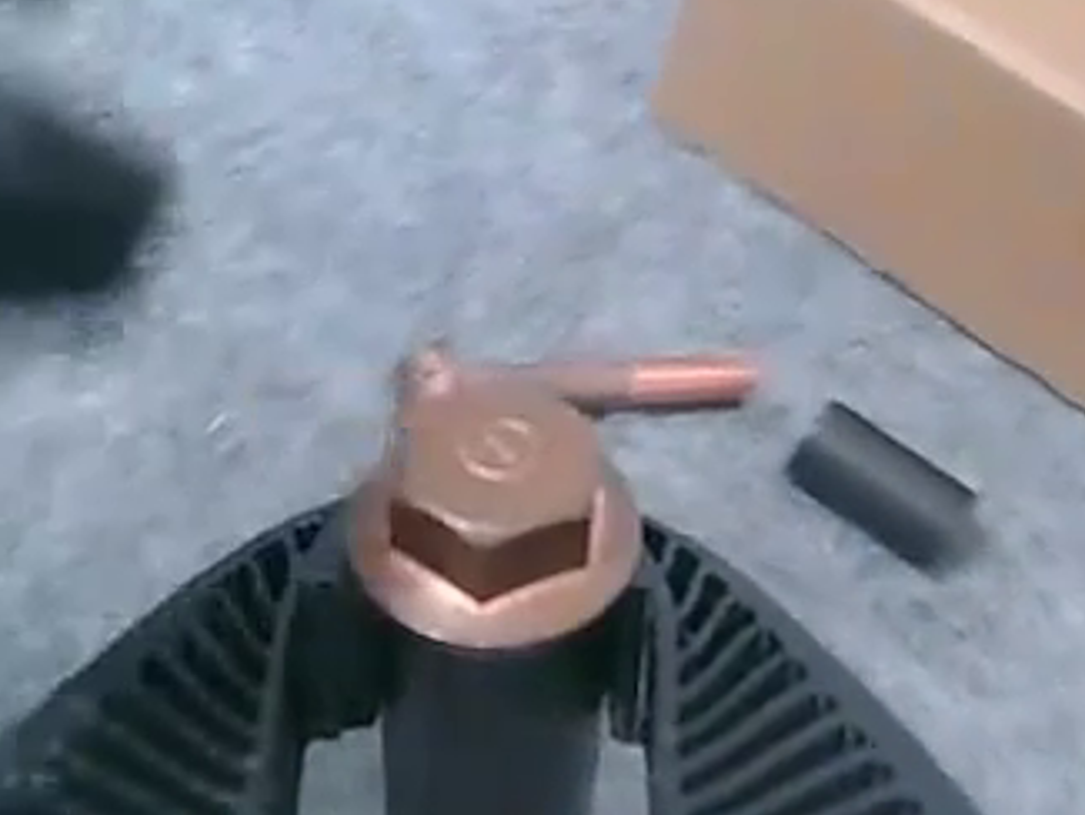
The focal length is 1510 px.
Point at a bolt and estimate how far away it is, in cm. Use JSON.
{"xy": [495, 459], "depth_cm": 11.6}
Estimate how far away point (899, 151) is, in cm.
31.9
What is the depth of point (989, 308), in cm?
32.7
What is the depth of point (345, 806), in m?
0.245
